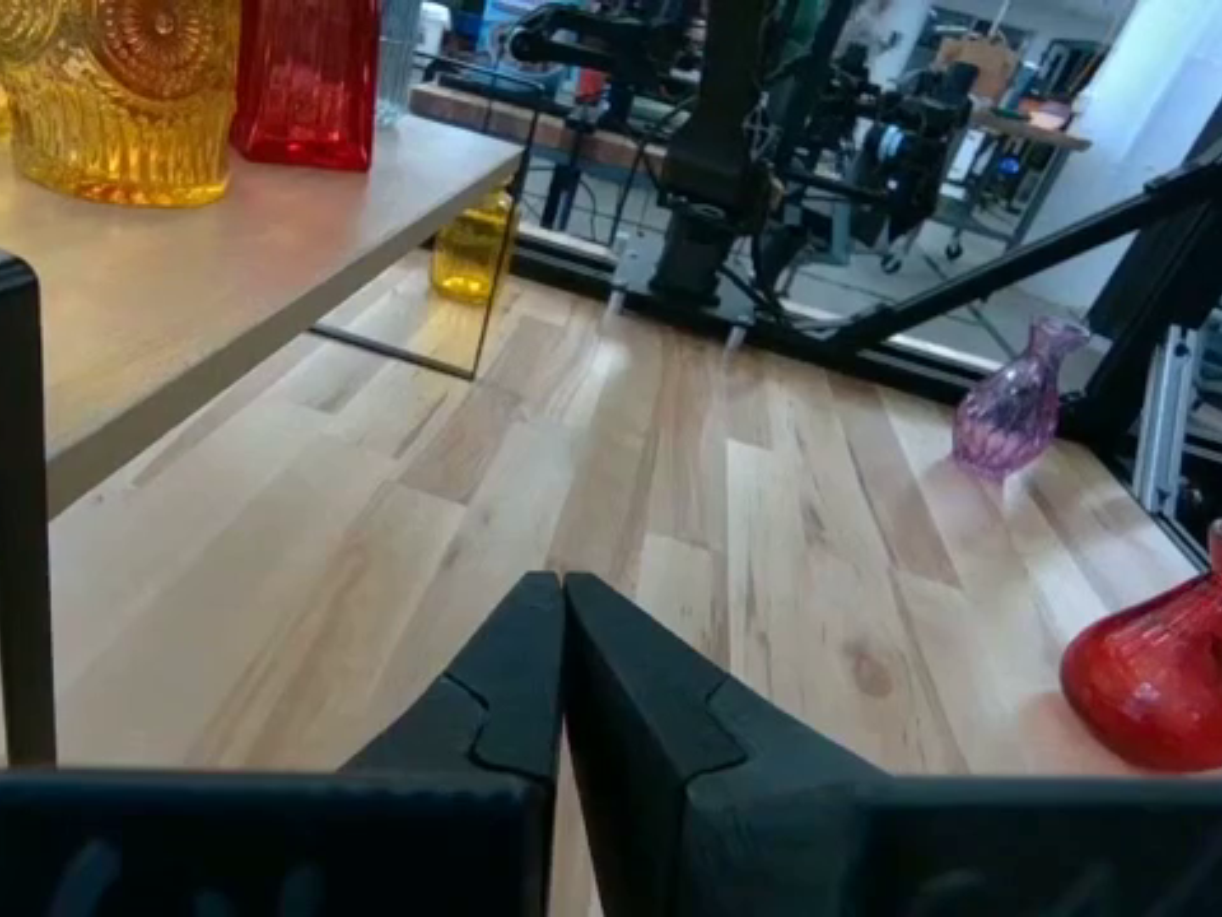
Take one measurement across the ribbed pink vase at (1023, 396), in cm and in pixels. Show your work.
Real size ≈ 5.2 cm
Edge pixels: (996, 372), (1054, 425)
Size in the image = √((1054 - 996)² + (425 - 372)²) = 79 px
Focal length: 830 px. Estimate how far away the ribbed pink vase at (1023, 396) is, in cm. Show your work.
Depth = focal length · real size / size in the image = 830 · 5.2 / 79 = 54.6 cm
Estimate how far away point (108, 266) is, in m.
0.198
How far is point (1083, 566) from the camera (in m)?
0.501
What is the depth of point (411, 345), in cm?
56.1
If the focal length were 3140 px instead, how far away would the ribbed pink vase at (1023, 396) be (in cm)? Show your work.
Depth = focal length · real size / size in the image = 3140 · 5.2 / 79 = 206.7 cm
